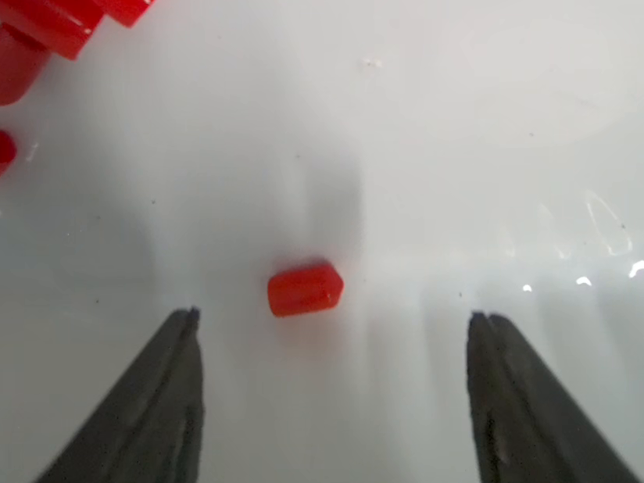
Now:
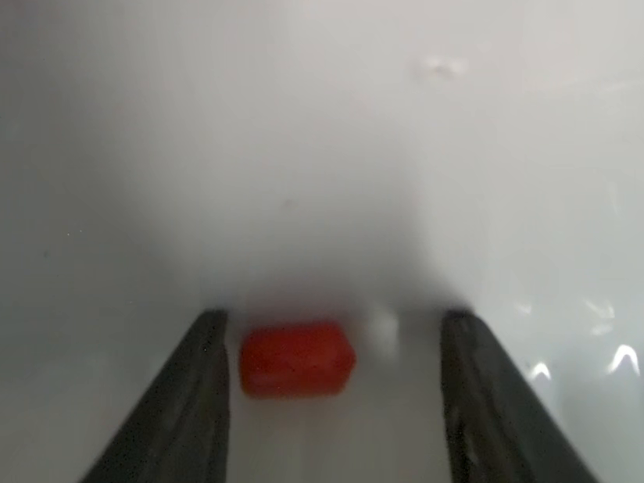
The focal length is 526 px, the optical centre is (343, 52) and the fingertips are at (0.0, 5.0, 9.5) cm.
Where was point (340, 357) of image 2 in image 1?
[334, 281]
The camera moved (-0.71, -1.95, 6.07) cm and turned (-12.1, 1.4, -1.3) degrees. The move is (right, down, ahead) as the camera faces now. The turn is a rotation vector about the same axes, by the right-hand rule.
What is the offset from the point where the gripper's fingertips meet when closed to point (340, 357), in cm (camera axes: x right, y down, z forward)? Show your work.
Same point in image 1: (334, 281)
Lens distortion: small
Without the rotation = (334, 281) rotated by (12.1, -1.4, 1.3) degrees = (318, 158)
Disparity in y = 158 − 357 = -199 px
Pixels from centre = 158 − 52 = 106 px
Depth = (focal length × move down − pixels from centre × move ahead) ÷ disparity = (526 × (-1.95) − 106 × 6.07) ÷ (-199) = (-1025.7 − 643.42) ÷ (-199) = -1669.12 ÷ (-199) = 8.4 cm
Right of the camera ≈ 0.0 cm
Down from the camera ≈ 4.6 cm
From the fingertips = (right, down, depth) − fingertips = (0.0, 4.6, 8.4) − (0.0, 5.0, 9.5) = (0.0, -0.4, -1.1) cm
Between the fingers? yes
